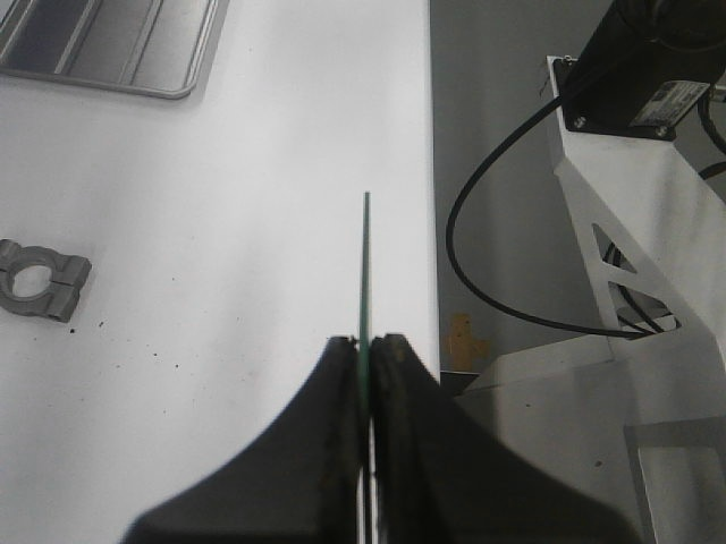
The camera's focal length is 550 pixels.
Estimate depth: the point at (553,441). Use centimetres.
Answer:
64.2 centimetres.
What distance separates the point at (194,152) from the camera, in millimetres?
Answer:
393 millimetres.
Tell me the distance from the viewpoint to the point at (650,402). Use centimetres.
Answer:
52.1 centimetres.
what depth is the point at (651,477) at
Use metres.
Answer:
0.496 metres.
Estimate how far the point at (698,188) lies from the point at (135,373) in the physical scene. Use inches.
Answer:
17.8 inches.
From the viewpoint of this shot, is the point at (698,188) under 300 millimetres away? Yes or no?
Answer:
No.
